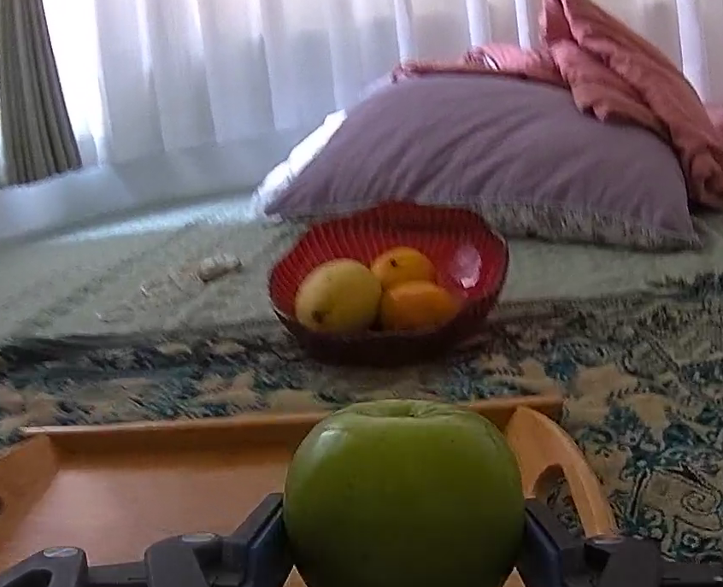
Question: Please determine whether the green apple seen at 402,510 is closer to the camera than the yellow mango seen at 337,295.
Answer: yes

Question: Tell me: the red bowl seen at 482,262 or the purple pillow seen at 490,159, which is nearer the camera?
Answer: the red bowl

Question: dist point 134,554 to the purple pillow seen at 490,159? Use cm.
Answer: 74.4 cm

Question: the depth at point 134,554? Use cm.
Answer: 30.7 cm

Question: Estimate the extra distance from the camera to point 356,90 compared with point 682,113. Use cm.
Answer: 70.4 cm

